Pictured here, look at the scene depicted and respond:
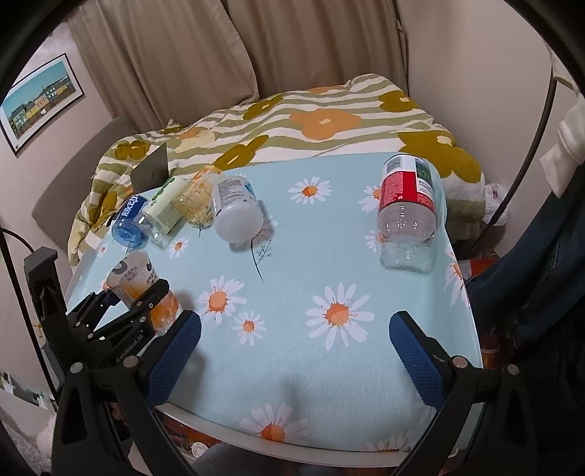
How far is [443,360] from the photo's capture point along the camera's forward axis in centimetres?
6.7

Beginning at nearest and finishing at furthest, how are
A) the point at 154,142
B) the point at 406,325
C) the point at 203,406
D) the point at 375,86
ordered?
the point at 406,325 < the point at 203,406 < the point at 375,86 < the point at 154,142

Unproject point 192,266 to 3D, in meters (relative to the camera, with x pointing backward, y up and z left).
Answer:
(-0.288, -0.024, 0.139)

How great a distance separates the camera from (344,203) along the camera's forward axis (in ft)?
0.938

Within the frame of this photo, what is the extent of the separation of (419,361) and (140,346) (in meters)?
0.194

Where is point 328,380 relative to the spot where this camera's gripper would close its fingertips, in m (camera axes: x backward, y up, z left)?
(-0.042, -0.078, -0.030)

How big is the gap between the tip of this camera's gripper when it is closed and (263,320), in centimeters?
10.4

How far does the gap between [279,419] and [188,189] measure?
0.314 m

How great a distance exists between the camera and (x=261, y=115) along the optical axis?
1012 millimetres

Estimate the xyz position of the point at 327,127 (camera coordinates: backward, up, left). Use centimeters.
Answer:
(-78.6, 47.6, -13.6)

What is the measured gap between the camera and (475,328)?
0.111 metres

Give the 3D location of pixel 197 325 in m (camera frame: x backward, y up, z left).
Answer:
(-0.108, -0.041, 0.051)

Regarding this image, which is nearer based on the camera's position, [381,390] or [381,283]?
[381,390]

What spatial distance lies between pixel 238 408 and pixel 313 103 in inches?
46.14

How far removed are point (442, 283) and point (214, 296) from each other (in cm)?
24.3

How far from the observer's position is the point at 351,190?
297 mm

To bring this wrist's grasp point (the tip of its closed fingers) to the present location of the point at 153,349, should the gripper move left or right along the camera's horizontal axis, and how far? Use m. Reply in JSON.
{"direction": "left", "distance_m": 0.060}

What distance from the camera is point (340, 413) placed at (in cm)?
15.0

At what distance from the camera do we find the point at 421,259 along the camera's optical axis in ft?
0.660

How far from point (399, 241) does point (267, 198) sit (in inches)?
7.93

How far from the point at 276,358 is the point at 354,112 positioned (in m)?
0.971

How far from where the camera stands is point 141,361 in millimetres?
66

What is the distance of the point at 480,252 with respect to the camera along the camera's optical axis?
584 mm

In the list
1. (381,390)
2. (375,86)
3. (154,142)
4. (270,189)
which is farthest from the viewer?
(154,142)

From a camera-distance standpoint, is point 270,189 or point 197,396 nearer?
point 197,396

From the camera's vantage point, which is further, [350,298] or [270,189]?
[270,189]

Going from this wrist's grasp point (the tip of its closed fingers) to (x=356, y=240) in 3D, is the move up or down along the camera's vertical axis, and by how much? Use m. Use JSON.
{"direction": "up", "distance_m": 0.047}
